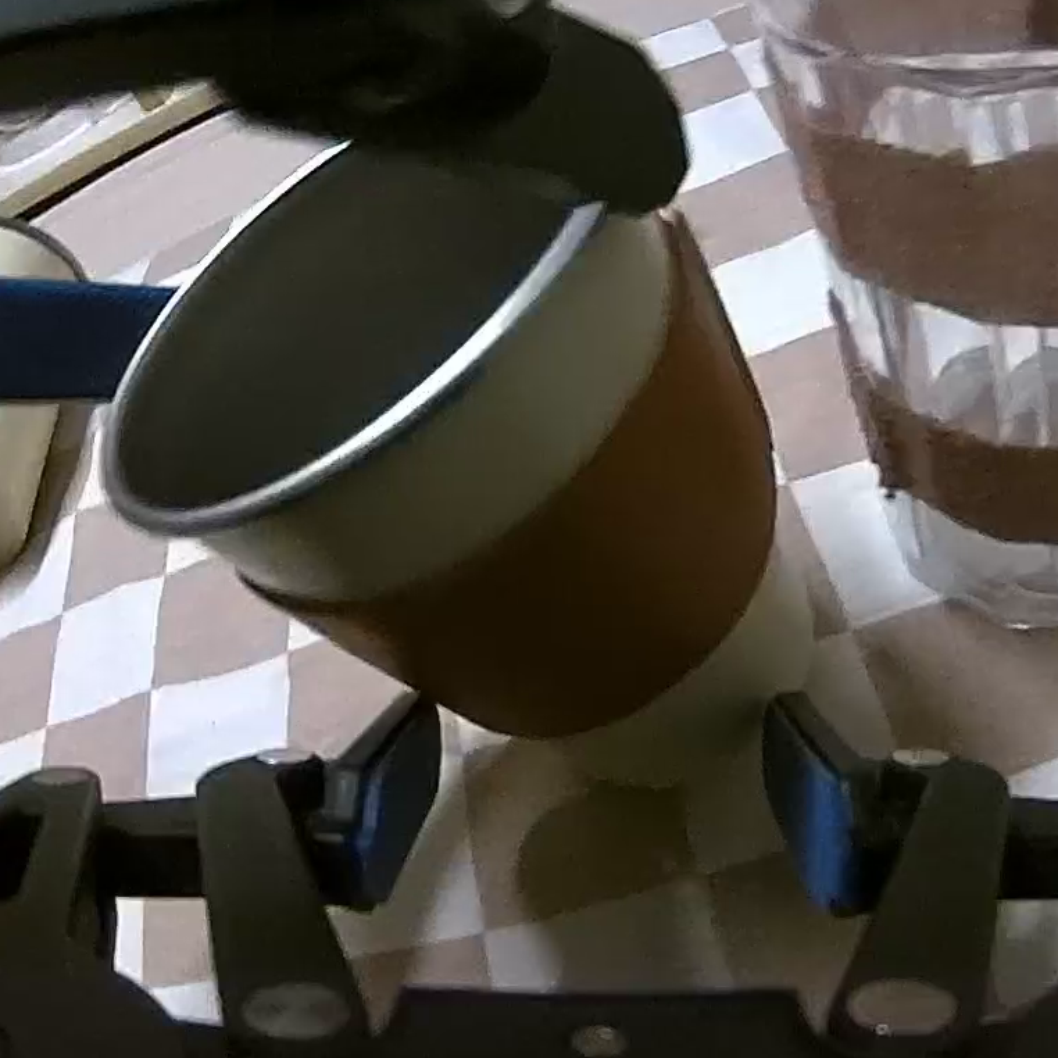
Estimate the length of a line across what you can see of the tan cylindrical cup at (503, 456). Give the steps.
Real size ≈ 5.6 cm
Edges: (381, 667), (643, 219)
Size in pixels = √((643 - 381)² + (667 - 219)²) = 519 px
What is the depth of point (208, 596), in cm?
25.4
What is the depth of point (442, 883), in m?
0.18
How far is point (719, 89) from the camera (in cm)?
32.8
